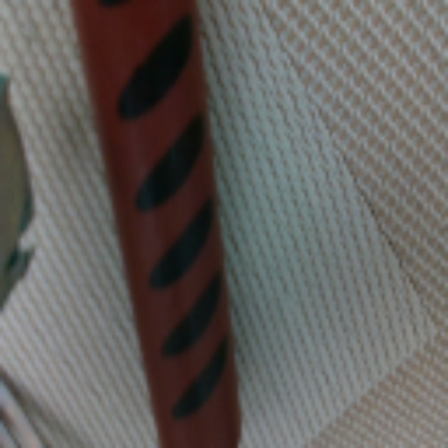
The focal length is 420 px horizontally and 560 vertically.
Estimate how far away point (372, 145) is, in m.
0.08
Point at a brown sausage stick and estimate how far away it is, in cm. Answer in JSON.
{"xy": [173, 229], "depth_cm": 6.6}
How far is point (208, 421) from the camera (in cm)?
8.1
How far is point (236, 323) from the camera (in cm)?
9.4
